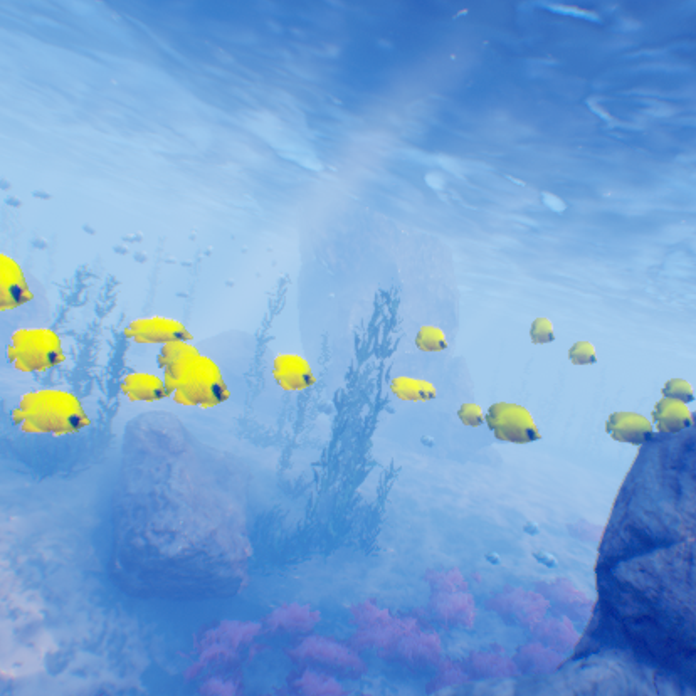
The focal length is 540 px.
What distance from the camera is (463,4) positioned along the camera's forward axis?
10.7 m

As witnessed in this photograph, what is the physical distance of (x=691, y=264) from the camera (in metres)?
22.8

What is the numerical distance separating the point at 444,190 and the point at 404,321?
34.7 ft

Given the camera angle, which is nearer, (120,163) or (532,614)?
(532,614)

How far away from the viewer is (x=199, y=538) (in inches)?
524

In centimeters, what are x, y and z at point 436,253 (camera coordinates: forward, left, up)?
(3401, -574, 594)

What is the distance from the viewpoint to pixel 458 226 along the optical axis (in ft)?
95.5

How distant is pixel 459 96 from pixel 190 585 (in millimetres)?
14340

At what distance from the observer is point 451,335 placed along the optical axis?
34305 millimetres

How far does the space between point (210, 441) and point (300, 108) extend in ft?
42.9

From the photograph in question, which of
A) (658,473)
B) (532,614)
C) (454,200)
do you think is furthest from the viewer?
(454,200)

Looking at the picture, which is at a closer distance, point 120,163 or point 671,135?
point 671,135

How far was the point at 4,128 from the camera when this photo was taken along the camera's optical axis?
41.8 m

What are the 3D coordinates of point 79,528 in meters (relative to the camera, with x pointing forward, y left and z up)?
(13.81, 6.54, -4.51)

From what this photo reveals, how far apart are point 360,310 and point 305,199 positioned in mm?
8362

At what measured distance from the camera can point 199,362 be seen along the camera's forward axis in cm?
622

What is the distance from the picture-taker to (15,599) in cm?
1117

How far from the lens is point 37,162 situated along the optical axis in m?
55.3

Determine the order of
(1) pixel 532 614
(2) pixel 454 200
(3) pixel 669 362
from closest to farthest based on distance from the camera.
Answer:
(1) pixel 532 614 < (2) pixel 454 200 < (3) pixel 669 362

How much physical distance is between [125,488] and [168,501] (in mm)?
1880

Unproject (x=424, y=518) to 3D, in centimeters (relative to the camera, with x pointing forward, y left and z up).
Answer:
(2029, -304, -664)

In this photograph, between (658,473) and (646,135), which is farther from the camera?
(646,135)

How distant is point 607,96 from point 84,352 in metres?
16.7
